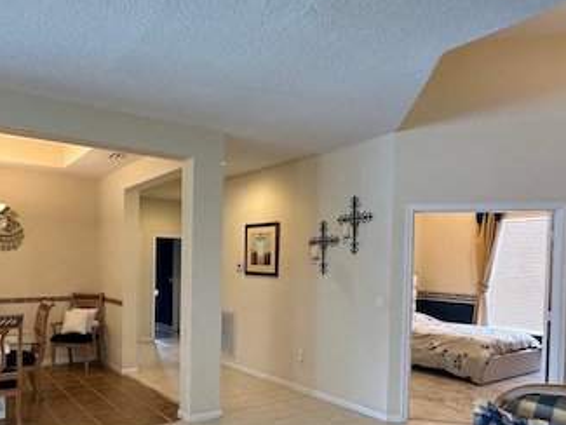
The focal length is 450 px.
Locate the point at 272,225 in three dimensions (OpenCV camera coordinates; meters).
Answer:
(-0.17, 0.20, 5.51)

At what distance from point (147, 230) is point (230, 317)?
2.73 m

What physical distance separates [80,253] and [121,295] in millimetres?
1192

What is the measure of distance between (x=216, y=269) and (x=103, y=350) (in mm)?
2964

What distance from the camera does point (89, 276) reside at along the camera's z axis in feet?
20.1

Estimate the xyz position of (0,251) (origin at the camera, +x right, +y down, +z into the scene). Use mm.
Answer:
(-3736, 521, 5425)

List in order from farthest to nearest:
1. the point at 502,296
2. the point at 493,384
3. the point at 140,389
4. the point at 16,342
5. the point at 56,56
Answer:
the point at 502,296 → the point at 493,384 → the point at 140,389 → the point at 16,342 → the point at 56,56

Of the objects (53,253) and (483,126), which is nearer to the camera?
(483,126)

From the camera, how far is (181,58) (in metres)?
2.72

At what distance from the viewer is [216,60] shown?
9.09 feet

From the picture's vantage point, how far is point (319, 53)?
2.80m

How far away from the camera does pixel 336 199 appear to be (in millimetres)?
4827

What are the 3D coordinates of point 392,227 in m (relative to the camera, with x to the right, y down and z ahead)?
(0.96, 0.18, 4.30)

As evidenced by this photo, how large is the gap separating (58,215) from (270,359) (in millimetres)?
3537

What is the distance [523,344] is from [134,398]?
16.3ft

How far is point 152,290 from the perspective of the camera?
7872 millimetres

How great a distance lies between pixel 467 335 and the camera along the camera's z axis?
6073 millimetres

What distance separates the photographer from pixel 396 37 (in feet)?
8.84

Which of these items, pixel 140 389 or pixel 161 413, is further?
pixel 140 389

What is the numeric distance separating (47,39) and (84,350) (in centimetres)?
440

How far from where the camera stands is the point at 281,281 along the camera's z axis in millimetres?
5314

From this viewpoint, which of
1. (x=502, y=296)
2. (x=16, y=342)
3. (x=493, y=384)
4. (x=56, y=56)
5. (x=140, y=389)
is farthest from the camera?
(x=502, y=296)
